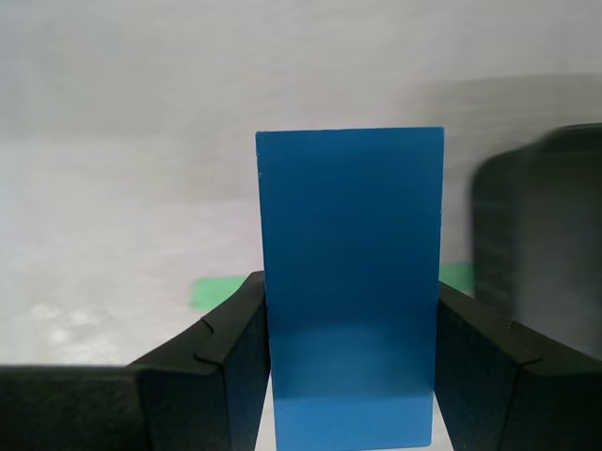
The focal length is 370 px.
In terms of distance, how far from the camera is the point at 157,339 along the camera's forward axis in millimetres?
224

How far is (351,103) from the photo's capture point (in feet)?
0.718

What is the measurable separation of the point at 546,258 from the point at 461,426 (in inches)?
7.91

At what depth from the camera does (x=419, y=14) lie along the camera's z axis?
21.7 centimetres

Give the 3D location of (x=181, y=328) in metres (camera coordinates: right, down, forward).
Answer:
(-0.078, 0.060, 0.224)

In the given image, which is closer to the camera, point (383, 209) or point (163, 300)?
point (383, 209)

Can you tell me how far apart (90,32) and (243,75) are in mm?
89

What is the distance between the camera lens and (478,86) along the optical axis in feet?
0.731

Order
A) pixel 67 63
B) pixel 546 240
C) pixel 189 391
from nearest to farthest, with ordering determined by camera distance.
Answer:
1. pixel 189 391
2. pixel 67 63
3. pixel 546 240

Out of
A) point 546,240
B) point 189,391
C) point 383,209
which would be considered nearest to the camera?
point 189,391

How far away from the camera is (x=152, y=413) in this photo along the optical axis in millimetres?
38

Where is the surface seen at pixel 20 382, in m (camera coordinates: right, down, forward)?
(-0.027, 0.014, 0.034)

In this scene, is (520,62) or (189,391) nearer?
(189,391)

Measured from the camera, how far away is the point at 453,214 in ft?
0.750

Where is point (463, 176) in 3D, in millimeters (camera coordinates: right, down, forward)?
(96, -33, 227)

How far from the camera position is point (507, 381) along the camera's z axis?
2.37 inches

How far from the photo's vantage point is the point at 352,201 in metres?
0.079

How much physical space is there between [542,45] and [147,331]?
0.978ft

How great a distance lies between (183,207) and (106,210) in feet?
0.149

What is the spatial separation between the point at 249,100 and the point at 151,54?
0.202ft

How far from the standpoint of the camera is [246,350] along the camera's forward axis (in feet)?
0.231

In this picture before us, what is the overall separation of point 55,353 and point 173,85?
17.6 cm

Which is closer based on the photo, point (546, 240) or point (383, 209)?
point (383, 209)
